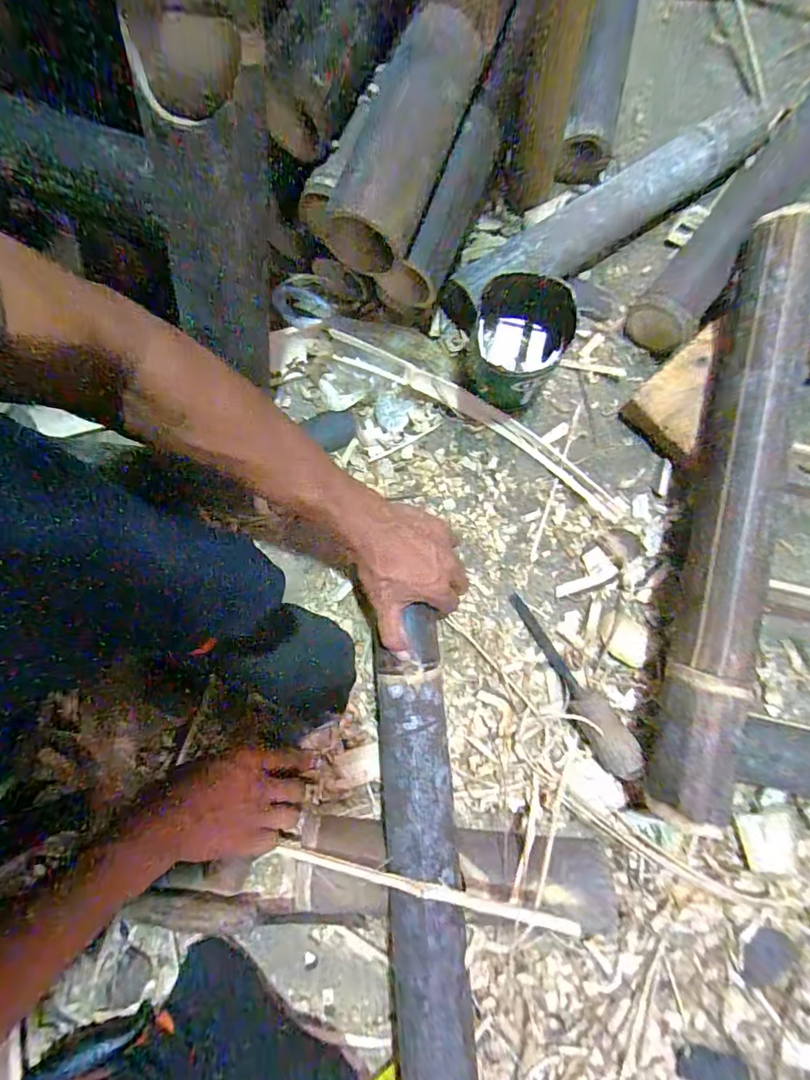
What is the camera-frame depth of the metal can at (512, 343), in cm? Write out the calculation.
Edges: (542, 275), (503, 412)
Real span across the line of sight ≈ 15.1 cm
Span in pixels = √((542 - 503)² + (412 - 275)²) = 142 px
Focal length ≈ 480 px
Depth = focal length · real span / span in pixels = 480 · 15.1 / 142 = 51.0 cm
